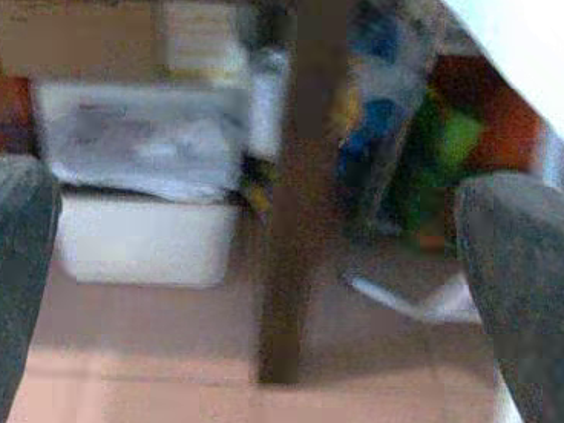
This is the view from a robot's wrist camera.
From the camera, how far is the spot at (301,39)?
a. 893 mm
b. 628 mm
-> b
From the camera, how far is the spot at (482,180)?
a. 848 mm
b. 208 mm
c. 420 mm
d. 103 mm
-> d
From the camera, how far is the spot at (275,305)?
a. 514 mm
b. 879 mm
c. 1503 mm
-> b
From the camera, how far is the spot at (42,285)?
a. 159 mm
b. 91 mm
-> b
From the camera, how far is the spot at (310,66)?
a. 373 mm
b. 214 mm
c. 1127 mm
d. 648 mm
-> d
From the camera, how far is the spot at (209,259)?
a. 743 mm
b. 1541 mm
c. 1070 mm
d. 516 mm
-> c
